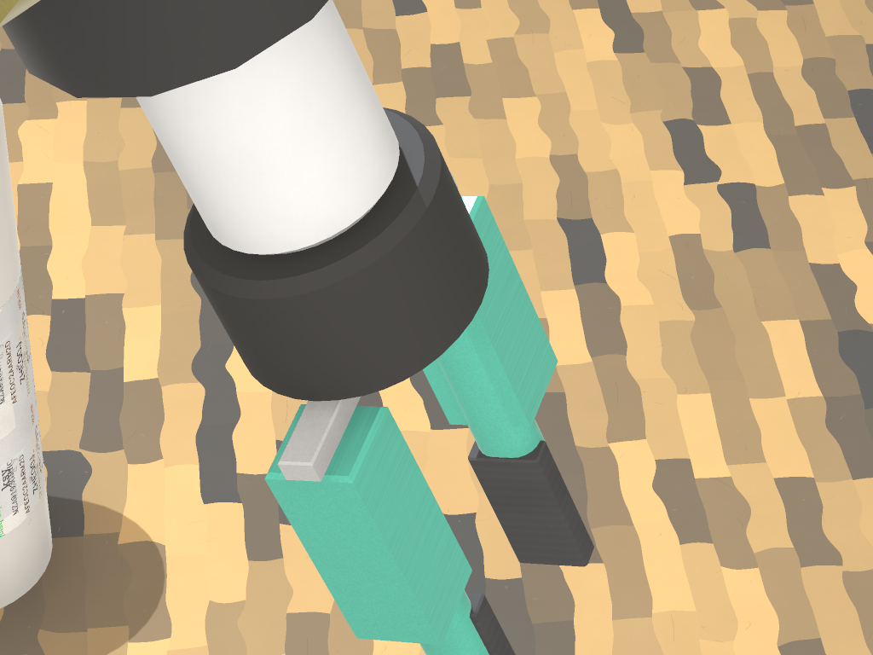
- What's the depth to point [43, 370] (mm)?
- The depth is 1266 millimeters.
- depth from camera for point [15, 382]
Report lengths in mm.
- Maybe 1083 millimeters.
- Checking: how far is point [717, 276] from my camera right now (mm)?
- I'd say 1329 millimeters.
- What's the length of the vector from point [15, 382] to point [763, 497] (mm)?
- Somewhere around 348 millimeters.
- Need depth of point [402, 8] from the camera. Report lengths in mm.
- About 1526 millimeters from the camera.
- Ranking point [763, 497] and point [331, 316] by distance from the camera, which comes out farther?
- Point [763, 497] is further.
